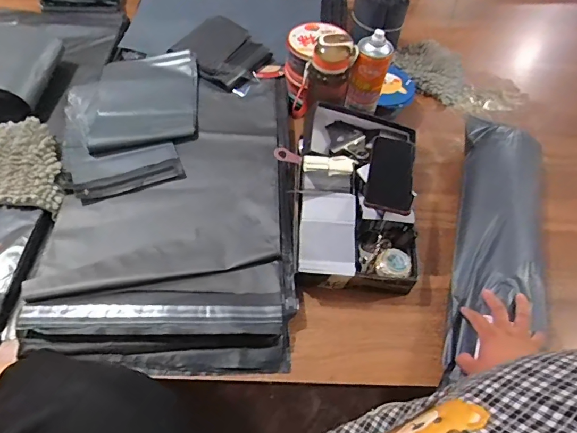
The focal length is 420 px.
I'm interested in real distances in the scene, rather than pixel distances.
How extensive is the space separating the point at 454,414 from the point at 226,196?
0.60 meters

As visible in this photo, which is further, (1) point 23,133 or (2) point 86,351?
(1) point 23,133

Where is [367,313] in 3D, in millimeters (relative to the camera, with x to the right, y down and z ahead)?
(138, 170, 731)

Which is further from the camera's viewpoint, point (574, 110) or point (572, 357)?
point (574, 110)

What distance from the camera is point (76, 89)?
0.96 meters

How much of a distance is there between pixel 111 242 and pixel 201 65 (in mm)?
545

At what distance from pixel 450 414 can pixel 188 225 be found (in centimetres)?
58.5

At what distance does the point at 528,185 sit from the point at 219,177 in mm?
642

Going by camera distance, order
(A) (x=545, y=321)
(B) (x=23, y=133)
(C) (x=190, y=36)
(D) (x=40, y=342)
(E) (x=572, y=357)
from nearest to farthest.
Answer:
(E) (x=572, y=357)
(D) (x=40, y=342)
(A) (x=545, y=321)
(B) (x=23, y=133)
(C) (x=190, y=36)

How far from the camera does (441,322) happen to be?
0.72m

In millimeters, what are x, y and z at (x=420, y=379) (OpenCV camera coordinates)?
(212, 261, 673)

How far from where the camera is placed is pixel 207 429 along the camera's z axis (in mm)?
1144

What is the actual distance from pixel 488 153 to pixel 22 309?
912 millimetres

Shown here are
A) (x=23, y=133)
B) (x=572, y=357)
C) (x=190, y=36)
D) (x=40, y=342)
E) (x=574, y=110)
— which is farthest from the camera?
(x=190, y=36)

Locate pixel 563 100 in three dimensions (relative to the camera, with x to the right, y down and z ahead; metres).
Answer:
(0.641, -0.271, 0.991)

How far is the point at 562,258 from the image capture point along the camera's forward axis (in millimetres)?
818

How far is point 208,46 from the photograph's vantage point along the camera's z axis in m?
1.11

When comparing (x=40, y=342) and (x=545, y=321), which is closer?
(x=40, y=342)

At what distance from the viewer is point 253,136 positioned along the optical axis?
90.8 cm

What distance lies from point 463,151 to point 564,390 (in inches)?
27.90

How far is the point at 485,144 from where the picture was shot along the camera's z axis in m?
0.88

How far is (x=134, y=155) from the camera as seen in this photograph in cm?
86.0

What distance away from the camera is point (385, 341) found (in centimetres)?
70.8
